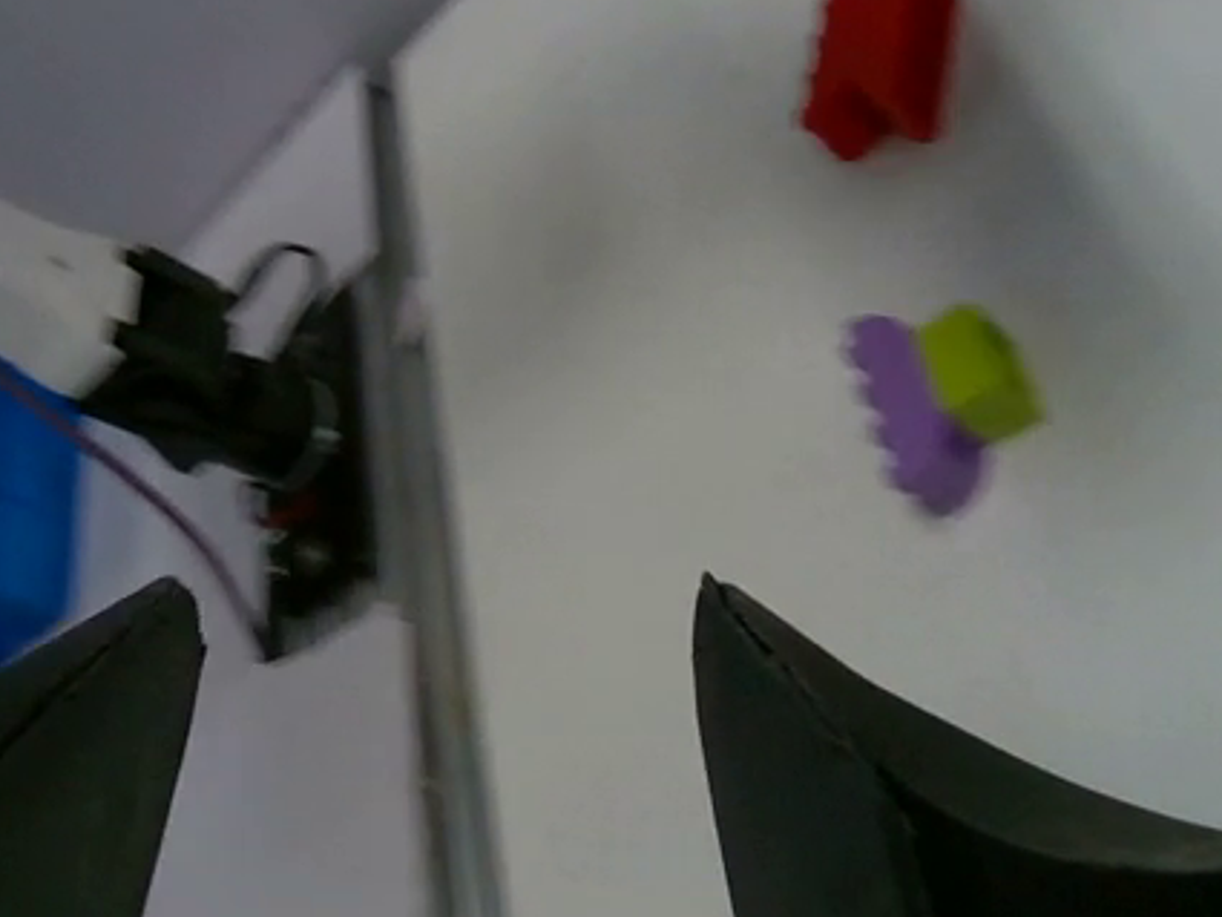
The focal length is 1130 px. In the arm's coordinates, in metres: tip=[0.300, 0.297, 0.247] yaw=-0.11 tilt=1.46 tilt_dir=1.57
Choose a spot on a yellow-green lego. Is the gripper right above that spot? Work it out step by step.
Yellow-green lego: at (984, 386)
Going straight down, the gripper lands at: (1091, 864)
Offset right in the picture ≈ 0.014 m, ignoring height (the point only appears left of the landing spot because of the viewpoint)
Offset up in the picture ≈ 0.126 m
Picture right, in the arm's axes = (cos(yaw), sin(yaw)) = (cos(-0.11), sin(-0.11)) = (0.994, -0.110)
Picture up, in the arm's axes = (-sin(yaw), cos(yaw)) = (0.110, 0.994)
Move = offset right × picture right + offset up × picture up = 0.014 × (0.994, -0.110) + 0.126 × (0.110, 0.994) = (0.028, 0.124) m
New position = tip + move = (0.300, 0.297) + (0.028, 0.124) = (0.328, 0.421) m
Distance to move = √(0.028² + 0.124²) = 0.127 m
Lined up (within 0.02 m)? 0.127 ≥ 0.02, so no
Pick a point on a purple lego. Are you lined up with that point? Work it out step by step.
Purple lego: at (938, 461)
Going straight down, the gripper lands at: (1091, 864)
Offset right in the picture ≈ -0.005 m
Offset up in the picture ≈ 0.112 m
Picture right, in the arm's axes = (cos(yaw), sin(yaw)) = (cos(-0.11), sin(-0.11)) = (0.994, -0.110)
Picture up, in the arm's axes = (-sin(yaw), cos(yaw)) = (0.110, 0.994)
Move = offset right × picture right + offset up × picture up = -0.005 × (0.994, -0.110) + 0.112 × (0.110, 0.994) = (0.007, 0.112) m
New position = tip + move = (0.300, 0.297) + (0.007, 0.112) = (0.307, 0.409) m
Distance to move = √(0.007² + 0.112²) = 0.112 m
Lined up (within 0.02 m)? 0.112 ≥ 0.02, so no
